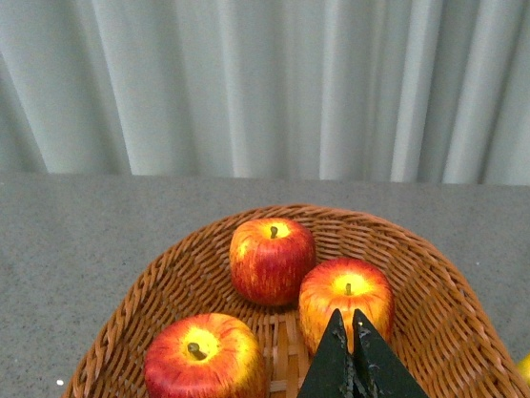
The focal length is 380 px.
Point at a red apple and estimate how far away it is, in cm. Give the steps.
Position in the image: (344, 283)
Opposite edges: (298, 307), (392, 302)
Span in pixels = sqrt((392 - 298)^2 + (307 - 302)^2) = 94 px
Real span ≈ 6.2 cm
Distance = focal length * real span / span in pixels = 380 * 6.2 / 94 = 25.1 cm
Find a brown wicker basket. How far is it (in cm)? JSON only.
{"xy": [445, 341], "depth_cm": 25.2}
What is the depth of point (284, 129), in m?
0.586
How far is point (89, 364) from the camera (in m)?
0.212
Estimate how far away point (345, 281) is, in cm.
26.2
